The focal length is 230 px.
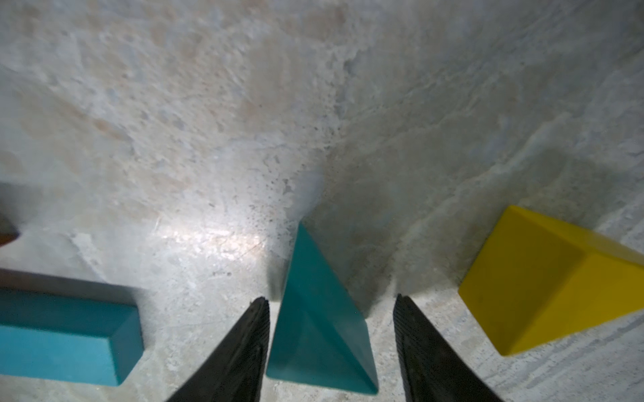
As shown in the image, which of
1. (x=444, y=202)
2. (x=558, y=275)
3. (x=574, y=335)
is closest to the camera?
(x=558, y=275)

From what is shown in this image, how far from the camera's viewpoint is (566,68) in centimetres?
7.3

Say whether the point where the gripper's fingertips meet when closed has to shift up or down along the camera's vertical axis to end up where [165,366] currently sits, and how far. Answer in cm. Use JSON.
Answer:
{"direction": "down", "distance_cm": 2.4}

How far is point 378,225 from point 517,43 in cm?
7.0

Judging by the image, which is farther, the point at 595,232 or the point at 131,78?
the point at 595,232

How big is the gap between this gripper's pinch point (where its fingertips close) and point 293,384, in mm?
46

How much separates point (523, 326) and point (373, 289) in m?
0.050

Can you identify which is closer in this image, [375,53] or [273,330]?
[375,53]

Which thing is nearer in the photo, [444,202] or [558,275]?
[558,275]

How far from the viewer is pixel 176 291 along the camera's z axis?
3.71 inches

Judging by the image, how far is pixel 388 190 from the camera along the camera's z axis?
0.084 metres

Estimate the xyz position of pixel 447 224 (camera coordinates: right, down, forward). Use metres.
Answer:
(0.048, 0.010, 0.089)

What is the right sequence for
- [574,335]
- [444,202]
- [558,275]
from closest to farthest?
[558,275]
[444,202]
[574,335]

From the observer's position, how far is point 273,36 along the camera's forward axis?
6.7cm

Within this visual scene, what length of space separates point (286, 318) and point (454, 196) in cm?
7.3

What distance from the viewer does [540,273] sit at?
7.0 cm

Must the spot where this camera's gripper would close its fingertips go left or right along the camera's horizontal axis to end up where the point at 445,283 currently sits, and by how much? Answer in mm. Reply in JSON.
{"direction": "right", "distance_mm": 51}

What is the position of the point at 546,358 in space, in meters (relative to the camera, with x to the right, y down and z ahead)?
(0.115, 0.078, 0.118)

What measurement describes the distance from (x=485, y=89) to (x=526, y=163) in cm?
3.1

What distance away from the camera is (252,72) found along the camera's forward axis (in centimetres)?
7.0

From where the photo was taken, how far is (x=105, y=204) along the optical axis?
0.081m

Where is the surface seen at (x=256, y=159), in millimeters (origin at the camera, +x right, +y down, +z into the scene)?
(-24, -13, 78)

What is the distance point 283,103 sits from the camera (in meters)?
0.073

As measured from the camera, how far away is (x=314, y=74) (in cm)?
7.1

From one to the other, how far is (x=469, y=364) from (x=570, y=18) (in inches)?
5.53

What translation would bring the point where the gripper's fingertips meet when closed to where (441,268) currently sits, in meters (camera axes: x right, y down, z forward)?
(0.048, -0.023, 0.001)
